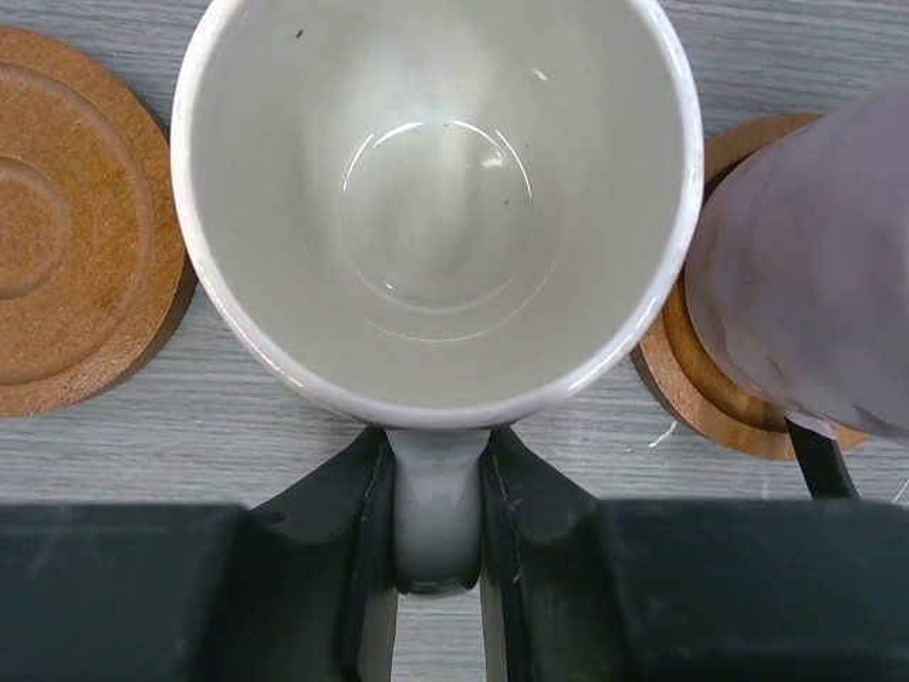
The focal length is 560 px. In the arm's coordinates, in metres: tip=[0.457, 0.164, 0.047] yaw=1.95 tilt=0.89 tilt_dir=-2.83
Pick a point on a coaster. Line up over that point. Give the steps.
Coaster: at (95, 273)
Going straight down, the gripper lands at: (438, 414)
Error right in the picture ~ -0.098 m
Error up in the picture ~ 0.039 m
Picture right, in the arm's axes = (cos(yaw), sin(yaw)) = (cos(1.95), sin(1.95)) = (-0.370, 0.929)
Picture up, in the arm's axes = (-sin(yaw), cos(yaw)) = (-0.929, -0.370)
Move = error right * picture right + error up * picture up = -0.098 * (-0.370, 0.929) + 0.039 * (-0.929, -0.370) = (0.000, -0.105) m
New position = tip + move = (0.457, 0.164) + (0.000, -0.105) = (0.457, 0.059) m
Length of the move = sqrt(0.000**2 + (-0.105)**2) = 0.105 m
Already lined up (within 0.02 m)? 0.105 >= 0.02, so no
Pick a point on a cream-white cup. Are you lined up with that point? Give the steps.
Cream-white cup: at (441, 195)
Going straight down, the gripper lands at: (438, 414)
Error right in the picture ~ 0.001 m
Error up in the picture ~ 0.061 m
Picture right, in the arm's axes = (cos(yaw), sin(yaw)) = (cos(1.95), sin(1.95)) = (-0.370, 0.929)
Picture up, in the arm's axes = (-sin(yaw), cos(yaw)) = (-0.929, -0.370)
Move = error right * picture right + error up * picture up = 0.001 * (-0.370, 0.929) + 0.061 * (-0.929, -0.370) = (-0.057, -0.022) m
New position = tip + move = (0.457, 0.164) + (-0.057, -0.022) = (0.400, 0.142) m
Length of the move = sqrt((-0.057)**2 + (-0.022)**2) = 0.061 m
Lined up (within 0.02 m)? 0.061 >= 0.02, so no
